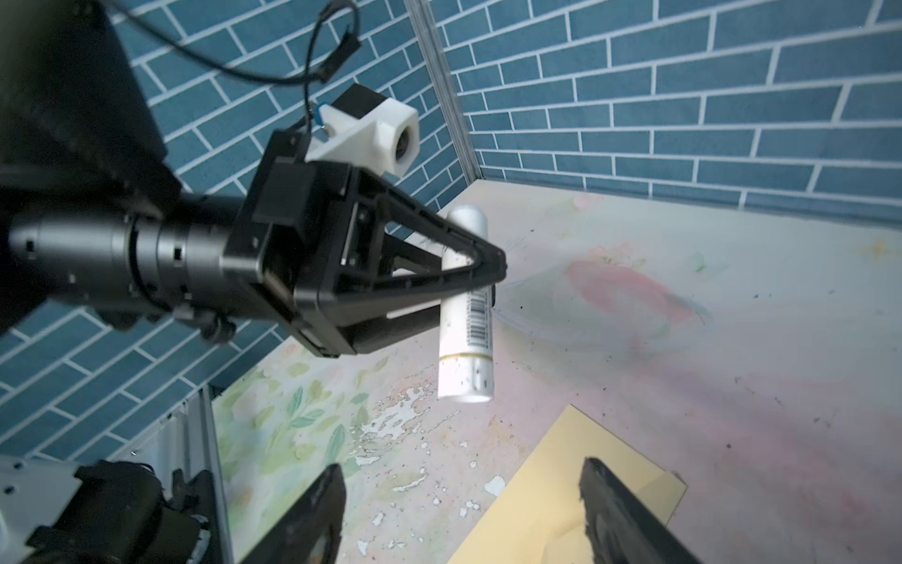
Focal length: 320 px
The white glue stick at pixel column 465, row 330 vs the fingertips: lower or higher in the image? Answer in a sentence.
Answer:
The white glue stick at pixel column 465, row 330 is higher in the image.
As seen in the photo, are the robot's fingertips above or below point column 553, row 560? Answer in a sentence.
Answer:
The robot's fingertips appear above point column 553, row 560 in the photo.
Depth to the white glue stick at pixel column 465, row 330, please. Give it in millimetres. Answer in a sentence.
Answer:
The camera depth at the white glue stick at pixel column 465, row 330 is 141 mm.
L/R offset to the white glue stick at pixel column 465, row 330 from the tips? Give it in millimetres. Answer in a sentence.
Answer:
The side offset from the fingertips to the white glue stick at pixel column 465, row 330 works out to 5 mm to the right.
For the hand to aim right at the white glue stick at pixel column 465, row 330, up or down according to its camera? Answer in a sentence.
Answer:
To be aimed dead at the white glue stick at pixel column 465, row 330, I should move in my camera view up.
